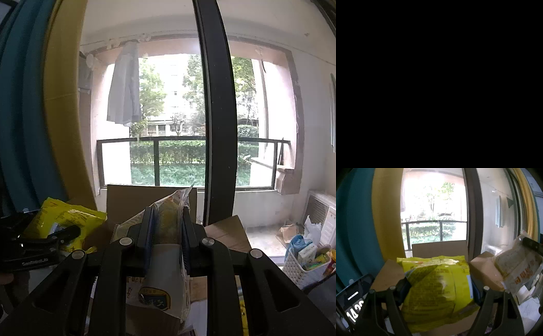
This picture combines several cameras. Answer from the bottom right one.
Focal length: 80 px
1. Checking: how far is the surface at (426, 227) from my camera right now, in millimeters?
1645 mm.
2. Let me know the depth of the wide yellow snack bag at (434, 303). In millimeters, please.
70 mm.
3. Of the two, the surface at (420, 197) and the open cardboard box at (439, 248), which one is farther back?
The surface at (420, 197).
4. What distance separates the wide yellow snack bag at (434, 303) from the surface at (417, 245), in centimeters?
29.1 cm.
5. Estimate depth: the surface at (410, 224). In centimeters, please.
149.2 cm.
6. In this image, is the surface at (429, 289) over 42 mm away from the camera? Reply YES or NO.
YES.
